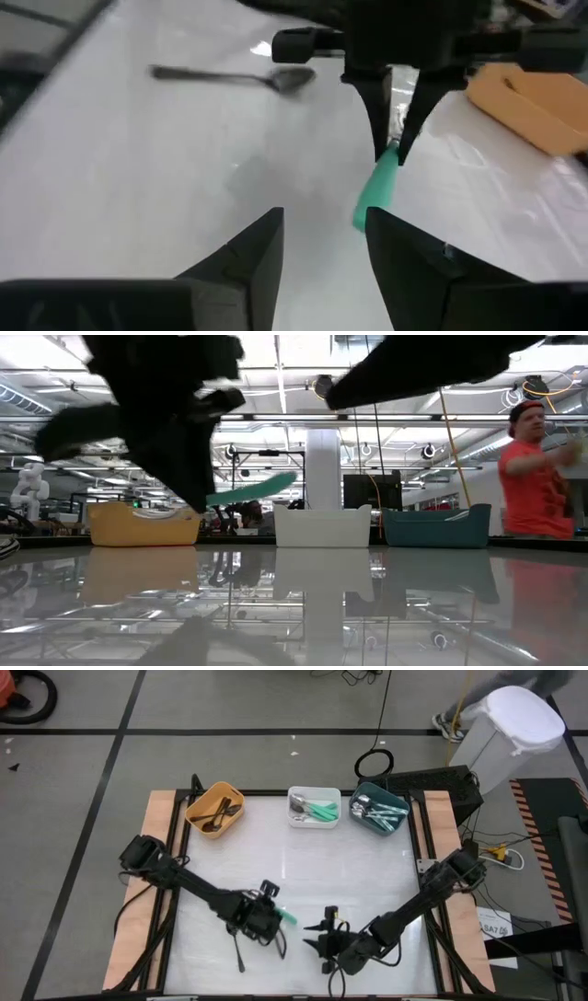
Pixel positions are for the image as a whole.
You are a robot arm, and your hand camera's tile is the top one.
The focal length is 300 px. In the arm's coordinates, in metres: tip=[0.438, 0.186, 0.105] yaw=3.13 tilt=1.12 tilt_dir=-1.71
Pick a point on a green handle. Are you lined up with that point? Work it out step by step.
Green handle: at (377, 187)
Spot straight below the gripper: (266, 307)
Gap right in the image ≈ 0.053 m
Gap up in the image ≈ 0.058 m
Image right, in the arm's axes = (cos(yaw), sin(yaw)) = (cos(3.13), sin(3.13)) = (-1.000, 0.012)
Image up, in the arm's axes = (-sin(yaw), cos(yaw)) = (-0.012, -1.000)
Move = gap right × image right + gap up × image up = 0.053 × (-1.000, 0.012) + 0.058 × (-0.012, -1.000) = (-0.054, -0.057) m
Target = tip + move = (0.438, 0.186) + (-0.054, -0.057) = (0.384, 0.129) m
Length of the move = √((-0.054)² + (-0.057)²) = 0.079 m
Lined up (within 0.02 m)? 0.079 ≥ 0.02, so no
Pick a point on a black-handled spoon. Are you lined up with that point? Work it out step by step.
Black-handled spoon: at (229, 75)
Spot straight below the gripper: (266, 307)
Gap right in the image ≈ -0.059 m
Gap up in the image ≈ 0.230 m
Image right, in the arm's axes = (cos(yaw), sin(yaw)) = (cos(3.13), sin(3.13)) = (-1.000, 0.012)
Image up, in the arm's axes = (-sin(yaw), cos(yaw)) = (-0.012, -1.000)
Move = gap right × image right + gap up × image up = -0.059 × (-1.000, 0.012) + 0.230 × (-0.012, -1.000) = (0.056, -0.231) m
Target = tip + move = (0.438, 0.186) + (0.056, -0.231) = (0.494, -0.045) m
Length of the move = √(0.056² + (-0.231)²) = 0.238 m
Lined up (within 0.02 m)? 0.238 ≥ 0.02, so no
